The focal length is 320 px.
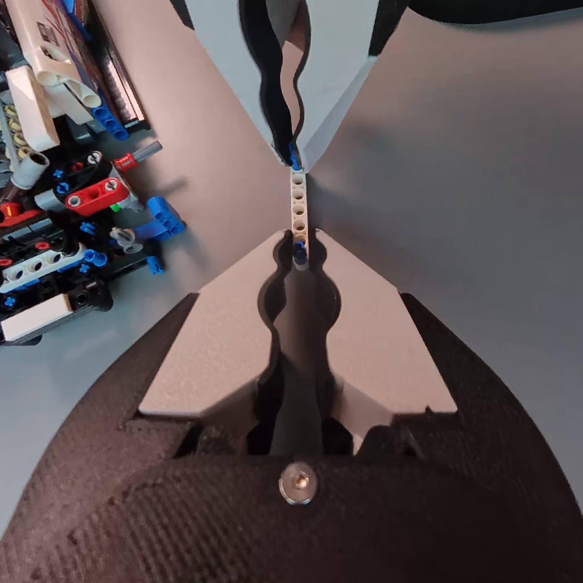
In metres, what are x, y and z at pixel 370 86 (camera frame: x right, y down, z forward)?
(0.045, -0.116, 0.169)

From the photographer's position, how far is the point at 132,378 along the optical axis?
74mm

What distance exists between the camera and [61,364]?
0.495ft

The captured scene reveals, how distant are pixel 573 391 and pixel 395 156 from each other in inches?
5.22

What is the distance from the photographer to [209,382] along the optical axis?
0.237 ft

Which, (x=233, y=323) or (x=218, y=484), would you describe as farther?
(x=233, y=323)

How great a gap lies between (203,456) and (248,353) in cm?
2.4

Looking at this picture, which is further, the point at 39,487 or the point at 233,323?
the point at 233,323

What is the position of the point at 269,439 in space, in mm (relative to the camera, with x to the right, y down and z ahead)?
(-8, 60, 141)

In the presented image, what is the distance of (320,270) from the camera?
0.344 feet

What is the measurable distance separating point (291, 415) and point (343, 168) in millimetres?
121

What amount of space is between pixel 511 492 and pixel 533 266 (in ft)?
0.422

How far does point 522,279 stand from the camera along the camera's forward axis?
14.6cm

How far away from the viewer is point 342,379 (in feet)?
0.236

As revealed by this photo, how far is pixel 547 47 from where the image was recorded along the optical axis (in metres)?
0.167

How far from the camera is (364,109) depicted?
0.546 ft

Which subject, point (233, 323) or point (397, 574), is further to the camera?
point (233, 323)

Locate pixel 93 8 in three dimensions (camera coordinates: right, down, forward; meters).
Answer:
(-0.117, -0.169, 0.180)

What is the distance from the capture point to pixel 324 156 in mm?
163

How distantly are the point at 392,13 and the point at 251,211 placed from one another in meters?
0.100

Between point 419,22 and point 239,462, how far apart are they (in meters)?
0.239
